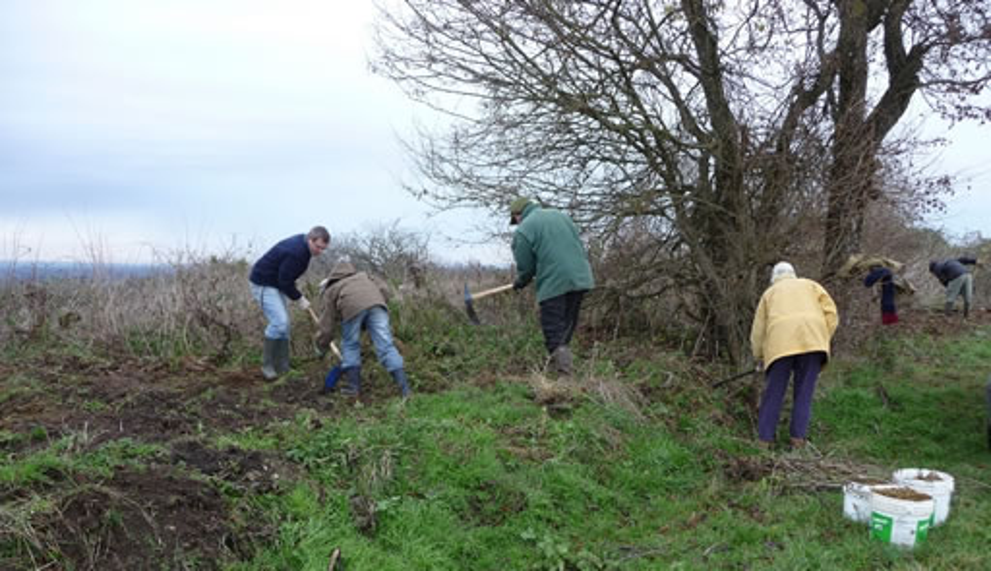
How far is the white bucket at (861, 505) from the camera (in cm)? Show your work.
Endpoints: (844, 485), (883, 485)
Physical size ≈ 23.9 cm
Apparent size = 883 - 844 = 39 px
Focal length ≈ 700 px
Distance from the camera = focal length · physical size / apparent size = 700 · 23.9 / 39 = 429.0 cm
